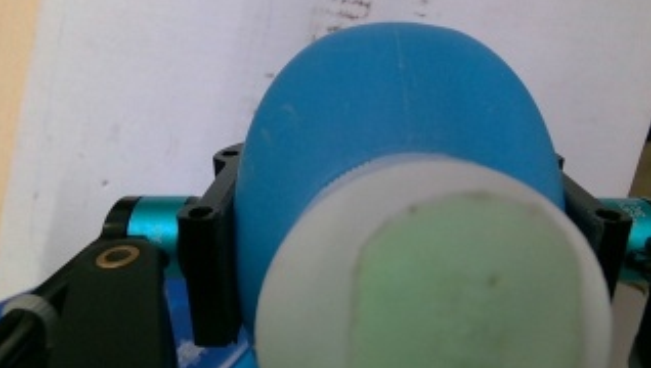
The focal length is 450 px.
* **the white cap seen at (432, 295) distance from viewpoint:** 5.7cm
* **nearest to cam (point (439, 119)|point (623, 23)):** point (439, 119)
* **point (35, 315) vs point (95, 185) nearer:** point (35, 315)
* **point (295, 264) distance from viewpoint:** 6.2cm
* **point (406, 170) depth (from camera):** 6.3cm
